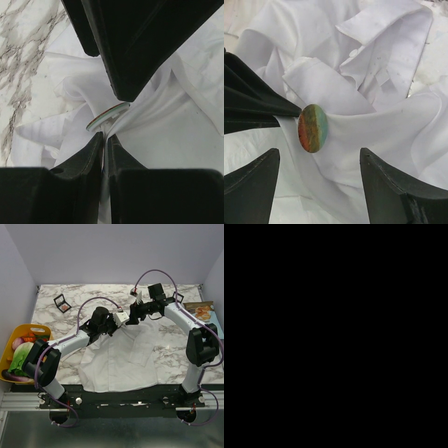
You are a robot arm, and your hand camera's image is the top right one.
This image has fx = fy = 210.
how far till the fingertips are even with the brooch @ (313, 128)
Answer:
3.2 centimetres
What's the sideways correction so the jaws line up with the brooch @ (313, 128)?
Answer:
0.5 centimetres left
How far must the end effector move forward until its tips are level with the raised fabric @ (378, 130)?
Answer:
4.5 centimetres
